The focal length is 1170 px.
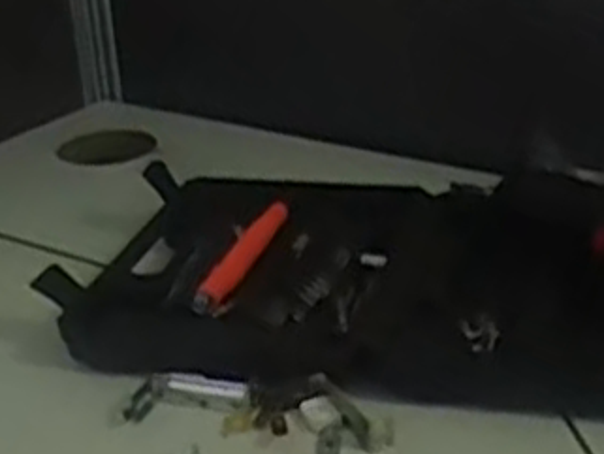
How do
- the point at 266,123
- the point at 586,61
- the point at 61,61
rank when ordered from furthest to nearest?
the point at 61,61 → the point at 266,123 → the point at 586,61

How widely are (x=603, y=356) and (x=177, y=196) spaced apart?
311 mm

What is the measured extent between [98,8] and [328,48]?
0.274m

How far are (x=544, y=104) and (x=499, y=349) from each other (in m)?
0.234

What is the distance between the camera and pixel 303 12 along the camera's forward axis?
85.2 cm

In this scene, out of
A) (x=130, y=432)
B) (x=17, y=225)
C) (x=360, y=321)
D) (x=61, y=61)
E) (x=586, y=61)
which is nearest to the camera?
(x=130, y=432)

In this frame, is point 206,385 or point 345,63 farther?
point 345,63

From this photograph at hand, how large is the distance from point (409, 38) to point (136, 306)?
28.2 centimetres

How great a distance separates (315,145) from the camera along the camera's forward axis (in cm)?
93.9

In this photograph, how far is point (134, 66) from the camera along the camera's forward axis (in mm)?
1042

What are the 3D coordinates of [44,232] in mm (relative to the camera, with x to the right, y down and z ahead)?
(-173, 4, 788)

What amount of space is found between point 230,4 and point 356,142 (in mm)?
142

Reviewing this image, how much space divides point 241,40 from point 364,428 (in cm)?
44.2

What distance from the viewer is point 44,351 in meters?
0.645

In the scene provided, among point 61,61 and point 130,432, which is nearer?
point 130,432

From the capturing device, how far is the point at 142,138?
3.154ft

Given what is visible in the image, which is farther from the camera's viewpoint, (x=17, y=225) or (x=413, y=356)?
(x=17, y=225)

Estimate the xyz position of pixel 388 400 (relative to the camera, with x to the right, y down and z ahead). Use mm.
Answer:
(43, 86, 578)

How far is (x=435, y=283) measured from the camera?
0.652 m

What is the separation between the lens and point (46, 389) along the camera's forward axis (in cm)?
61.6

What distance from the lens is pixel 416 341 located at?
602 millimetres

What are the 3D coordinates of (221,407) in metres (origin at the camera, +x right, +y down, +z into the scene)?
(-0.041, 0.091, 0.590)

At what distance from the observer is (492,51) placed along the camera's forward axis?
0.768 meters
